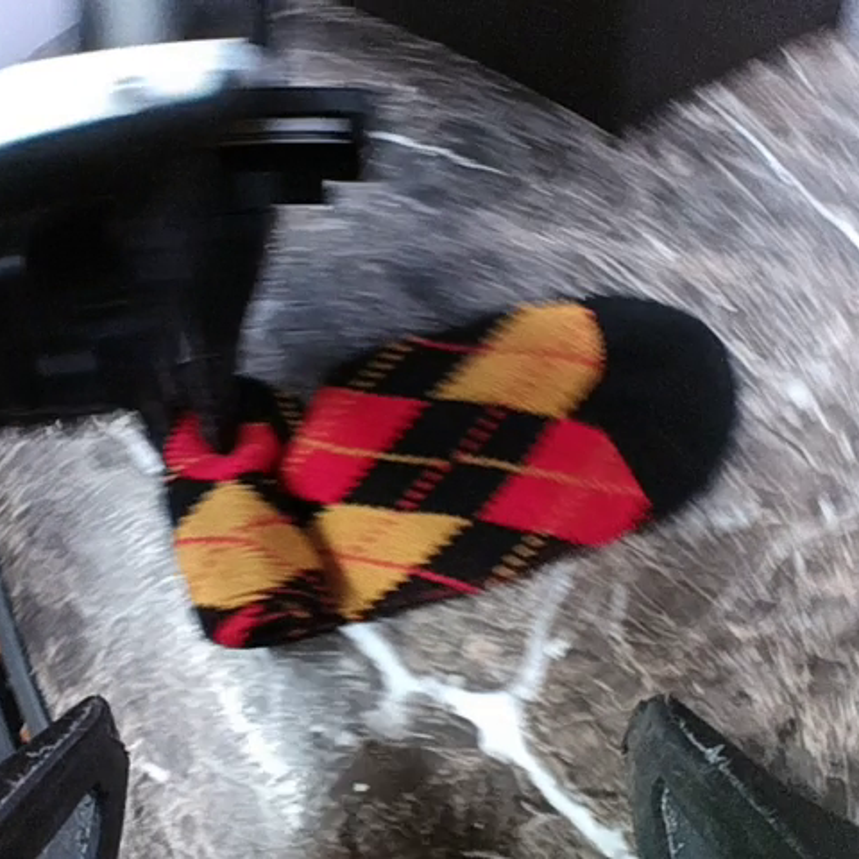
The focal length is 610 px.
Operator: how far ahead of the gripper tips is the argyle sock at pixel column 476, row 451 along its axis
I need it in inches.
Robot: 3.2 in
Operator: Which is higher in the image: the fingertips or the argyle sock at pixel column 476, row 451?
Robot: The argyle sock at pixel column 476, row 451
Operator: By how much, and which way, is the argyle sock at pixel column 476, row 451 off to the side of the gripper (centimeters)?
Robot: Right: 2.6 cm
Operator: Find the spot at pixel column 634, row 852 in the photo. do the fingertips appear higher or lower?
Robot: Higher
